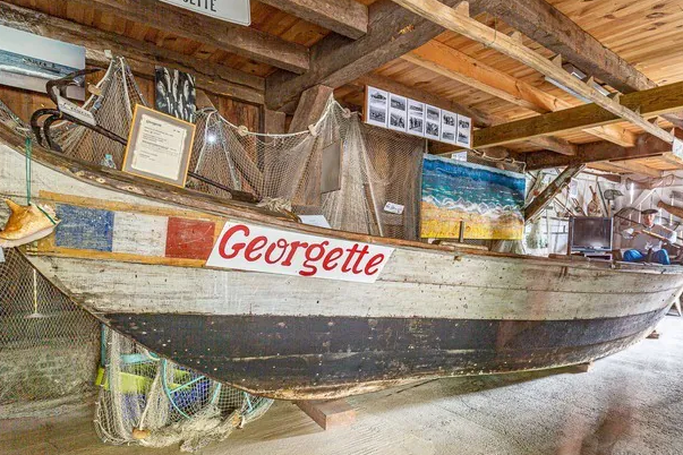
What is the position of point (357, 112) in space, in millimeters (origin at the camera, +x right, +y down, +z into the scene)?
(166, -1282, 3932)

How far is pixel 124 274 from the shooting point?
4.82 ft

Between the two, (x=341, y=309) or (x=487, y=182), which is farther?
(x=487, y=182)

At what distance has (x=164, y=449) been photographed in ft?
6.64

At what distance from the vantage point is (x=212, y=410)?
2312 mm

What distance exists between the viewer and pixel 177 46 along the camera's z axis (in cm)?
291

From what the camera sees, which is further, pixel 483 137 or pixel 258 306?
pixel 483 137

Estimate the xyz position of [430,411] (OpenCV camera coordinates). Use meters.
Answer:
(0.68, 1.41, 2.69)

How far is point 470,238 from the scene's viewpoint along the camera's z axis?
526 cm

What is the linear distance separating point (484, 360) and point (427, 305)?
2.66 ft

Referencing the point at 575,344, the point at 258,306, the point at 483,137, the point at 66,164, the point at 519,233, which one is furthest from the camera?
the point at 519,233

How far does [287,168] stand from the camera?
3.30 meters

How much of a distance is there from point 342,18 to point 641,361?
483cm

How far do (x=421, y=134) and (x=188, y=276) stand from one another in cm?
316

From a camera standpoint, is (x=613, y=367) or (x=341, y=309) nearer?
(x=341, y=309)

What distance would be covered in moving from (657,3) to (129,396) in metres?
4.44

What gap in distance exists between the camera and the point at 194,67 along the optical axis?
3079 millimetres

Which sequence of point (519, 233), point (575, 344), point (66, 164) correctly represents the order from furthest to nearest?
point (519, 233) → point (575, 344) → point (66, 164)

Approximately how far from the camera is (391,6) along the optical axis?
235 cm

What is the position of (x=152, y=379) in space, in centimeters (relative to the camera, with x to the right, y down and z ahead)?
(-131, 106, 232)

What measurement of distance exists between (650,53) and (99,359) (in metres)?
5.38

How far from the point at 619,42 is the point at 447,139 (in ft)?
5.41

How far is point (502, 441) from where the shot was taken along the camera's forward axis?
229 cm
